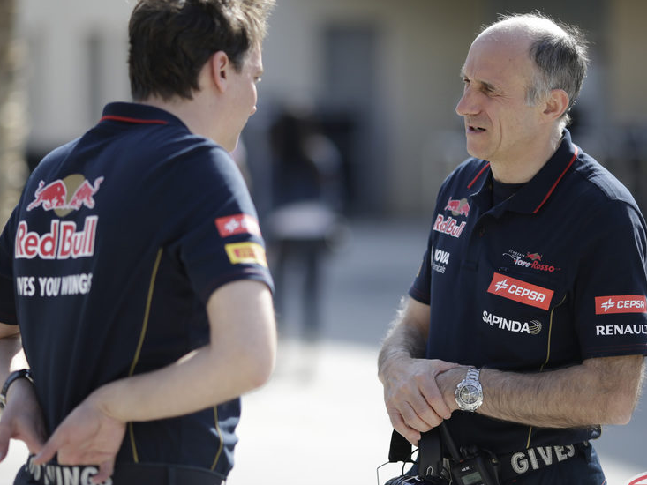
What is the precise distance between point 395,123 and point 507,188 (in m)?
32.9

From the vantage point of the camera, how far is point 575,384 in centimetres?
502

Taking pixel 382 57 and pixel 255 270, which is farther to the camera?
pixel 382 57

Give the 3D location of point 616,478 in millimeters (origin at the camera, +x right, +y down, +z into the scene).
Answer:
(1494, 1204, 10833)

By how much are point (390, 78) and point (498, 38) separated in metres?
32.9

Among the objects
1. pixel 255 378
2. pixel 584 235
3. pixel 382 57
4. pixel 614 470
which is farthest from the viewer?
pixel 382 57

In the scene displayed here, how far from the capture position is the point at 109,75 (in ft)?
130

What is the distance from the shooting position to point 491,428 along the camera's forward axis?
541cm

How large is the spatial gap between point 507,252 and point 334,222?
11787 millimetres

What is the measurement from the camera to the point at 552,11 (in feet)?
119

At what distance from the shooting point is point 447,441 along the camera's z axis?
17.7 feet

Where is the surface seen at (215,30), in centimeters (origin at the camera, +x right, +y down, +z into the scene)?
(-23, -44, 445)

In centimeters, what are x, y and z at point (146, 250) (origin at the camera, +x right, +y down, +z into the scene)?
(-35, 2, 424)

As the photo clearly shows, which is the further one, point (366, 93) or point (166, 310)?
point (366, 93)

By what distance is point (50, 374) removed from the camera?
4482 mm

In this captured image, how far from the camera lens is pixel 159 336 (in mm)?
4309

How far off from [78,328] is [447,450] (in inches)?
55.0

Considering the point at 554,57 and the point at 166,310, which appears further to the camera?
the point at 554,57

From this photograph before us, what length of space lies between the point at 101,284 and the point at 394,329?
2.02 meters

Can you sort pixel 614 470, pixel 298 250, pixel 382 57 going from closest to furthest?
pixel 614 470, pixel 298 250, pixel 382 57

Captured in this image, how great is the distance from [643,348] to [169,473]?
4.23 ft

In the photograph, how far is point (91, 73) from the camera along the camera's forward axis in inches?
1561

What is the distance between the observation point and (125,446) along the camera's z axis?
435cm
